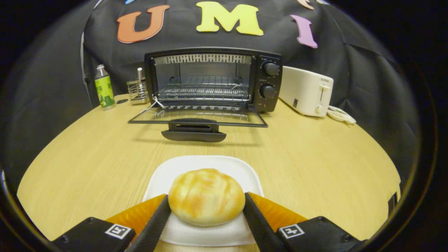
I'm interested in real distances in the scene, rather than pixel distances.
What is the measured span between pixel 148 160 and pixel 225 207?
16.5 cm

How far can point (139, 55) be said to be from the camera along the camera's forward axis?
0.558 metres

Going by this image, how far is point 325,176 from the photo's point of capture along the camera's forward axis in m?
0.181

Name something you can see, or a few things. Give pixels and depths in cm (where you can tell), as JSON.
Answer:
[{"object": "round golden bun", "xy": [206, 196], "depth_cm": 10.6}, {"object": "door handle", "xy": [193, 134], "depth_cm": 23.3}, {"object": "black toaster oven", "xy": [213, 81], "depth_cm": 53.0}, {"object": "small wire holder", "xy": [137, 90]}, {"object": "white toaster", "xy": [306, 90], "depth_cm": 37.4}, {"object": "green-labelled bottle", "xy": [104, 87], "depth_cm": 36.0}]

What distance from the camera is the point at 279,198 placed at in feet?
0.499

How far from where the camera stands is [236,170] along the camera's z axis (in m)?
0.196

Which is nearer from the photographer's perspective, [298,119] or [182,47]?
[298,119]

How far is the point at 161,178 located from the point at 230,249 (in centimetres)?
13.6

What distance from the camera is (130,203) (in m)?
0.128

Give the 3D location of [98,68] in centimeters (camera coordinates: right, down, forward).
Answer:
(-41.9, -25.8, 32.0)

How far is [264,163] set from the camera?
0.215 metres

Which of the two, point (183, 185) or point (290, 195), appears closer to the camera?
point (183, 185)

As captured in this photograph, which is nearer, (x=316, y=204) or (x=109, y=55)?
(x=316, y=204)

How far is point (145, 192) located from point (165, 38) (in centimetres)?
75.0

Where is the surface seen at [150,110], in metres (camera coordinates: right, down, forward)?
(-0.177, -0.049, 0.320)

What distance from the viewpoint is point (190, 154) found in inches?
9.05

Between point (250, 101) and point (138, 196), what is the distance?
333 millimetres

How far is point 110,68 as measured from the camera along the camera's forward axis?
1.770ft
